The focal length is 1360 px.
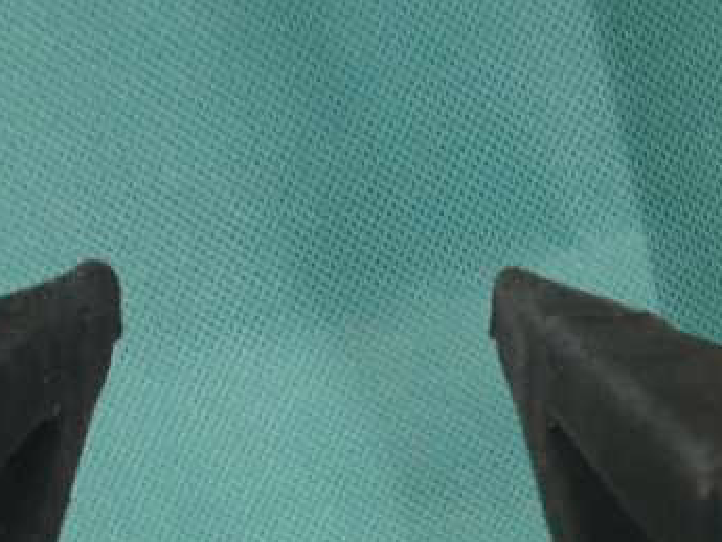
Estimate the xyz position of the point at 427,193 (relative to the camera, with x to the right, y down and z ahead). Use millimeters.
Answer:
(10, -12, 212)

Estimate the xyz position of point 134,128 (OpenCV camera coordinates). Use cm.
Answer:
(-3.5, -2.2, 20.7)

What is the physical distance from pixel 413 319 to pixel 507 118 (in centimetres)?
3.5

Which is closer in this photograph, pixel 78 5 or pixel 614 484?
pixel 614 484

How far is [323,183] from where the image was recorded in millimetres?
211

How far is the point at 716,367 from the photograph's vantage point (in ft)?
0.370

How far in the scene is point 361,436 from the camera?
21.7cm

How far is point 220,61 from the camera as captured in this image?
0.207 metres

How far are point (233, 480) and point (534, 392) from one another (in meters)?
0.088

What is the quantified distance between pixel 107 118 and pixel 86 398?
0.075 meters

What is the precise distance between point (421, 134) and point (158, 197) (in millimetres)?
42

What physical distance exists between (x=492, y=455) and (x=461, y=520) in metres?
0.012

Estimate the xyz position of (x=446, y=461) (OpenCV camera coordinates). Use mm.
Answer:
(14, 30, 219)

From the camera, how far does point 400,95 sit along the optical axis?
0.210 metres

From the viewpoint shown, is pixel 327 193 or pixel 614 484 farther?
pixel 327 193

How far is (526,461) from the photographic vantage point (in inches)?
8.64

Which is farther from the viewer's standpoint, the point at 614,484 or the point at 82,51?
the point at 82,51

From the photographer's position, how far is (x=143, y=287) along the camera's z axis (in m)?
0.211

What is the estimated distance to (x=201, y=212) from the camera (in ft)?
0.689

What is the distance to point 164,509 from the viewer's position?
0.216 meters
